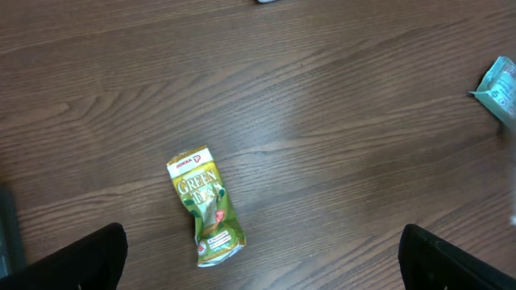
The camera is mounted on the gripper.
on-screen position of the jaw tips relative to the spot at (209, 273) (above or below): Above.
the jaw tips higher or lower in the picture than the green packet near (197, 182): Lower.
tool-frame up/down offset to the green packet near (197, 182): 10 cm down.
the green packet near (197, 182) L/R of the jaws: Left.
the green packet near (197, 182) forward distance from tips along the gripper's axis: 18 cm.
